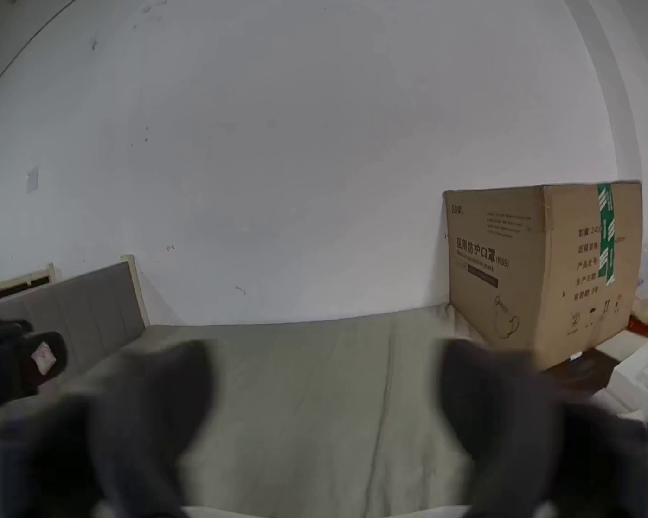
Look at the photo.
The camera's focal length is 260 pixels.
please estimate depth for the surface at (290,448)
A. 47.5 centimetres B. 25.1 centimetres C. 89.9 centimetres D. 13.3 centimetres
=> A. 47.5 centimetres
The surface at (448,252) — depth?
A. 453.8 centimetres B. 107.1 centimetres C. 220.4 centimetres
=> B. 107.1 centimetres
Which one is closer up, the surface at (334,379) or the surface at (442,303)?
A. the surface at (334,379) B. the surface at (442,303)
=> A. the surface at (334,379)
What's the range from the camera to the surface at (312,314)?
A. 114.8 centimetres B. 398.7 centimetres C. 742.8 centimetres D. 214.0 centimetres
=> A. 114.8 centimetres
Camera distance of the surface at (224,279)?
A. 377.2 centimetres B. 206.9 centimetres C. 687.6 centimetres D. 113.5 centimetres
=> D. 113.5 centimetres
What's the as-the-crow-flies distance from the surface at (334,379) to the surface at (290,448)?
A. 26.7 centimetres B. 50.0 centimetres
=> A. 26.7 centimetres
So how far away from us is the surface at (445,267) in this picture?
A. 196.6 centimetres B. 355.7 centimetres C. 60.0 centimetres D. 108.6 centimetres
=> D. 108.6 centimetres
